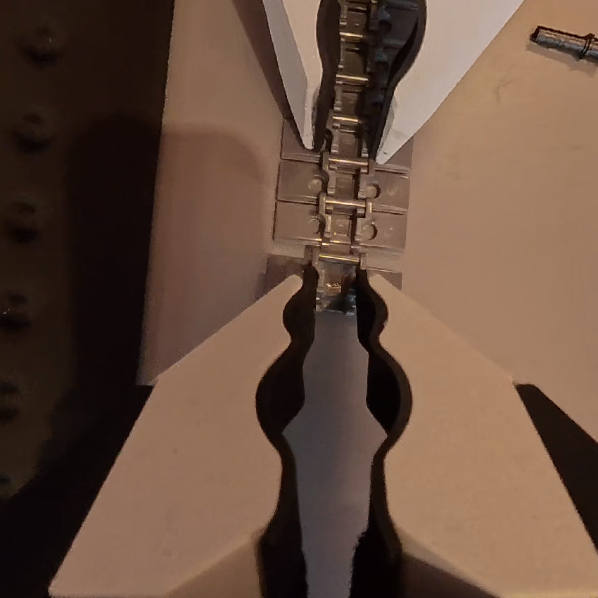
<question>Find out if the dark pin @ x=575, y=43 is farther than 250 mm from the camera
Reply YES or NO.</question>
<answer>NO</answer>
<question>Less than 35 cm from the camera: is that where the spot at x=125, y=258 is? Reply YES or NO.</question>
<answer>YES</answer>
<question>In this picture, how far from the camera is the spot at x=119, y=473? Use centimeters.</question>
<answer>around 7.8 cm</answer>
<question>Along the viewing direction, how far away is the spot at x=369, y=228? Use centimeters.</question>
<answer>around 16.4 cm</answer>
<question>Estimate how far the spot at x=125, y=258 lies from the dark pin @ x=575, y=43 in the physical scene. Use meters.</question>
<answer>around 0.146 m</answer>
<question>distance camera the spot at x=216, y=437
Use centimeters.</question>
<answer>around 8.4 cm</answer>
